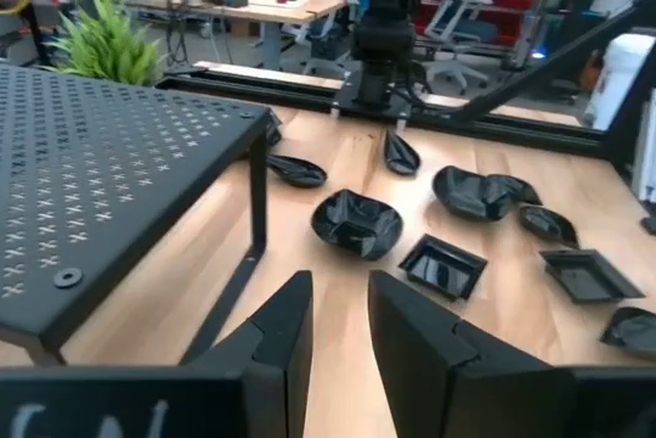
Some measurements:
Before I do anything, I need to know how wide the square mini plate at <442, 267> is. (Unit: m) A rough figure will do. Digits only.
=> 0.06
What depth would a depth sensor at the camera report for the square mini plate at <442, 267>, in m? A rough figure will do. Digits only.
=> 0.35
